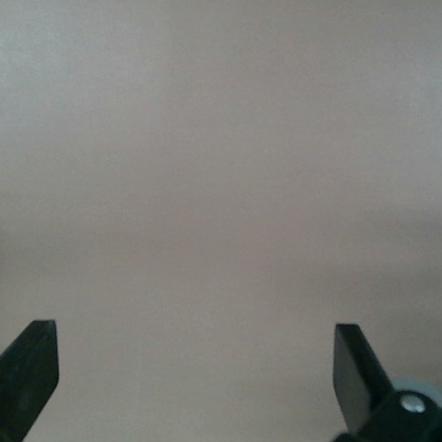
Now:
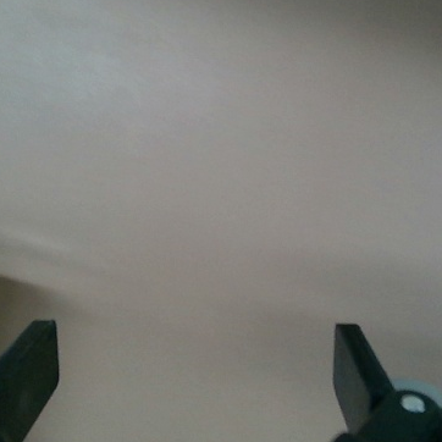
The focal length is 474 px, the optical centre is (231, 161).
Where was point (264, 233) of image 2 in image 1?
[127, 131]
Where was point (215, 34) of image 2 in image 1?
out of view
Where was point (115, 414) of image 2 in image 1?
[37, 308]
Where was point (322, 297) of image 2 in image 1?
[187, 175]
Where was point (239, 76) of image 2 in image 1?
out of view
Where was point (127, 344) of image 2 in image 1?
[34, 248]
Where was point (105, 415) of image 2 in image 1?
[29, 311]
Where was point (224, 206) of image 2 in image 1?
[89, 115]
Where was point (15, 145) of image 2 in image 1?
out of view
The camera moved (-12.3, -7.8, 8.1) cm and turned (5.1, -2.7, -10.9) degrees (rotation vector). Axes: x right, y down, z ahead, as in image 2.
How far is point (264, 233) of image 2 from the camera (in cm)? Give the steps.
In image 1: (127, 131)
Lens distortion: small
With the camera's turn undone = (127, 131) rotated by (-5.1, 2.7, 10.9) degrees = (154, 156)
Disparity in x = 154 − 264 = -110 px
Pixels from centre = 154 − 231 = -77 px
Depth = (focal length × move right − pixels from centre × move ahead) / disparity = (474 × (-12.3) − (-77) × 8.1) / (-110) = (-5830.2 − (-623.7)) / (-110) = -5206.5 / (-110) = 47.3 cm
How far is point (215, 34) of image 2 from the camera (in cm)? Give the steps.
In image 1: out of view, so can't triangulate
Depth ≈ 47.8 cm
